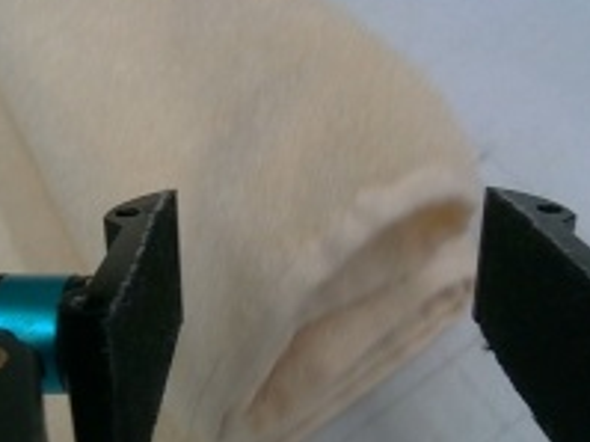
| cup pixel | Not visible |
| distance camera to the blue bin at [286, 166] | Not in the image |
| the towel at [318, 262] distance from lens | 129 millimetres |
| pixel [354, 185] depth from viewpoint | 136 millimetres |
